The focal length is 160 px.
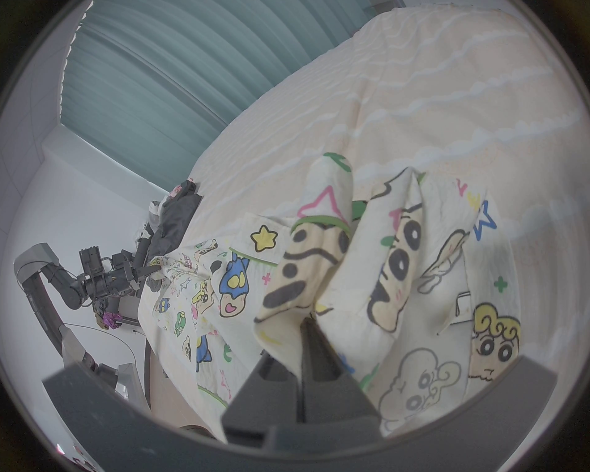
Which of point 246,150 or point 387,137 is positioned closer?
point 387,137

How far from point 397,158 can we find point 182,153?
89.72 inches

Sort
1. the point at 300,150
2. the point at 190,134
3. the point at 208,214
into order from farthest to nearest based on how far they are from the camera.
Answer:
1. the point at 190,134
2. the point at 208,214
3. the point at 300,150

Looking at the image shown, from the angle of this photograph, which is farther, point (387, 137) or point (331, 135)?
point (331, 135)

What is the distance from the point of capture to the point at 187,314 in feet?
0.72

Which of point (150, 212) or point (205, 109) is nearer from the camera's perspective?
point (150, 212)

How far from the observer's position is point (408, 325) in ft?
0.24

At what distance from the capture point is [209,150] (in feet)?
3.39

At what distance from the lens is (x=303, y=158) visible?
203 millimetres

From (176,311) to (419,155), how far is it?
42.4 cm

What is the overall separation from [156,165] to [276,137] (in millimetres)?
2427

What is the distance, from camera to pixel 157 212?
597mm

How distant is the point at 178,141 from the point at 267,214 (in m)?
2.08

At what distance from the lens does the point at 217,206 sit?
32.9cm

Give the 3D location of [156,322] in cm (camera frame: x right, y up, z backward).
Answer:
(-31.7, -19.7, -26.7)

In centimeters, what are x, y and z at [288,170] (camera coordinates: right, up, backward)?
(-1.0, 9.1, -21.3)

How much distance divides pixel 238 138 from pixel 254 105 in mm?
515

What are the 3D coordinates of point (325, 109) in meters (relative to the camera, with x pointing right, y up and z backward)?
(0.053, 0.218, -0.230)

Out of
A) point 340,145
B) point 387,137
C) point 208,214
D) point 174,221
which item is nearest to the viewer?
point 387,137

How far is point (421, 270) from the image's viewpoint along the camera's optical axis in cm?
9.7

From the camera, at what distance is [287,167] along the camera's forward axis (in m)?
0.22

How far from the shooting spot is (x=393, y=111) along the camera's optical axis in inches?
5.23
